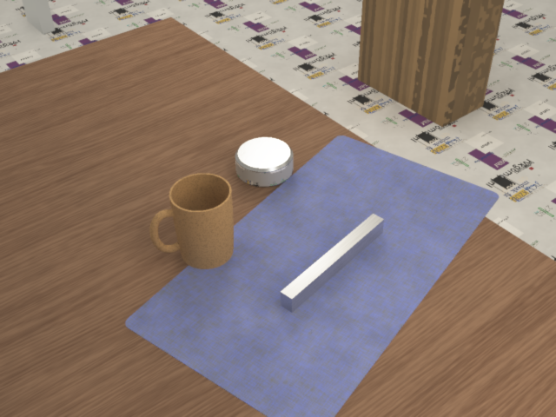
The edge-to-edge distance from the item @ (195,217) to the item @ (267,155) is 4 inches.
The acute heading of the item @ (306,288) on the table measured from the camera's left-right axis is 48°.
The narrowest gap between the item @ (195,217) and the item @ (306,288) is 4 inches.
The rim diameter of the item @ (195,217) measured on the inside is 3 inches.
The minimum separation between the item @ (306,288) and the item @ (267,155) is 6 inches.
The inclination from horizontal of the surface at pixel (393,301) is 0°.
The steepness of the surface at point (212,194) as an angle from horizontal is 89°.
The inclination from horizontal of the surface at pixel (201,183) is 90°.
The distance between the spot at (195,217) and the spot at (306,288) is 6 inches.
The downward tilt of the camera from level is 40°.
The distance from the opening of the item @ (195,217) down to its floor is 4 inches.
